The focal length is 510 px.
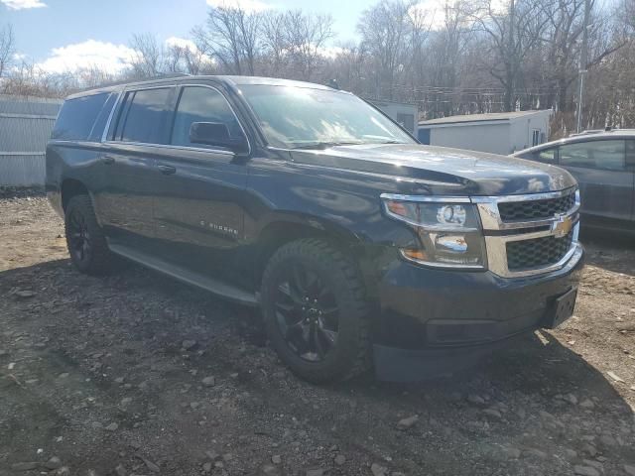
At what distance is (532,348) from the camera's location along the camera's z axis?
3674mm

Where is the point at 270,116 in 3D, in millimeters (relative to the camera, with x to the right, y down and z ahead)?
(-338, -872, 3656)

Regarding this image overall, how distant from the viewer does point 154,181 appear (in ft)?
13.9

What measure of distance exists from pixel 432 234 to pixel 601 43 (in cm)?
4959

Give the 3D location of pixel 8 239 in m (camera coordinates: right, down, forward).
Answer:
(-4.61, 0.02, 7.60)

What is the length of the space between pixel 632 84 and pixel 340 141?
44.6m

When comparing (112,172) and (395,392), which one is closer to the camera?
(395,392)

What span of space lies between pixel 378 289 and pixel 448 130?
1161 inches

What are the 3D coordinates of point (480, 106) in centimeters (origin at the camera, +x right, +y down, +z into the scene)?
(1620, -1305, 5056)

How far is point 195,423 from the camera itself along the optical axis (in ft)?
9.20

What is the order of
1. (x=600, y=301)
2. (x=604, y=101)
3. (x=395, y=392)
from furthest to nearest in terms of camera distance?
1. (x=604, y=101)
2. (x=600, y=301)
3. (x=395, y=392)

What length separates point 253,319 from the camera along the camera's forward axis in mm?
4266

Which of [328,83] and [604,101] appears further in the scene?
[604,101]

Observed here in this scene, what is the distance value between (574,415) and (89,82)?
47.4 meters

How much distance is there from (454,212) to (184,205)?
2.20 meters

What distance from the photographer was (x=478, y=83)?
5088 centimetres

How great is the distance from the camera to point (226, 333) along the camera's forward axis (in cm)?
398

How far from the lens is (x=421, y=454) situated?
255cm

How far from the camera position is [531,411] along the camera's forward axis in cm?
293

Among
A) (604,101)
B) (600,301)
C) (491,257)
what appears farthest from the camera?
(604,101)

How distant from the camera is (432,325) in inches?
103

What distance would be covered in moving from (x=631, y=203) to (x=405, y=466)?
5425 millimetres
